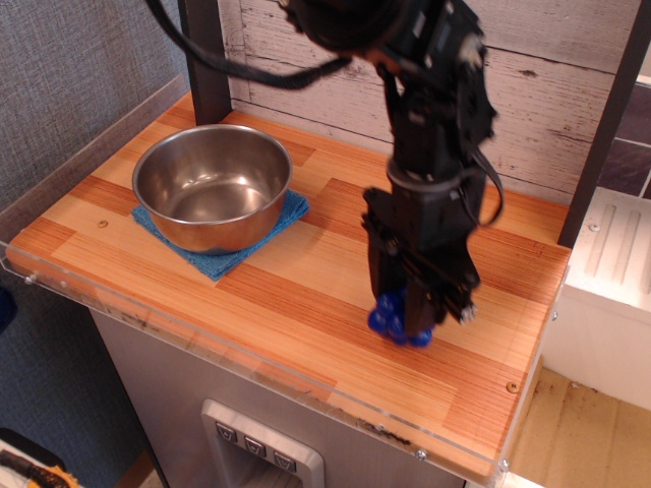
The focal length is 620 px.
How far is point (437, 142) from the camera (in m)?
0.303
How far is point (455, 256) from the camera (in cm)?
33.8
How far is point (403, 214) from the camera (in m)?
0.343
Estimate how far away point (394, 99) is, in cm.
31.6
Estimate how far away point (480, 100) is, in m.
0.300
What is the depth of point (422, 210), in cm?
32.8
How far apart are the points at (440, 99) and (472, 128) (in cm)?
2.3
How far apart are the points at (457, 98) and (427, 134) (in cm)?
2.7
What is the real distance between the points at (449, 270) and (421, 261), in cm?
3.5
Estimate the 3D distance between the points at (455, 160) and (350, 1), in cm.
13.7
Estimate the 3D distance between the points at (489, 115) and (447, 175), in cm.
3.7
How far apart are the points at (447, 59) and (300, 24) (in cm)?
6.5
